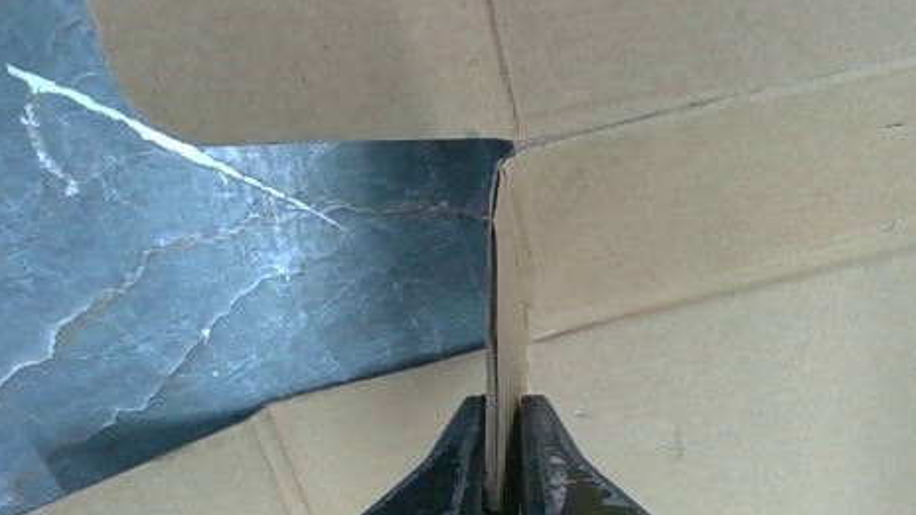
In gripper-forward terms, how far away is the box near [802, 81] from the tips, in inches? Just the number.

2.4

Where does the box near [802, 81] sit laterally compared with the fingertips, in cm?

6.5 right

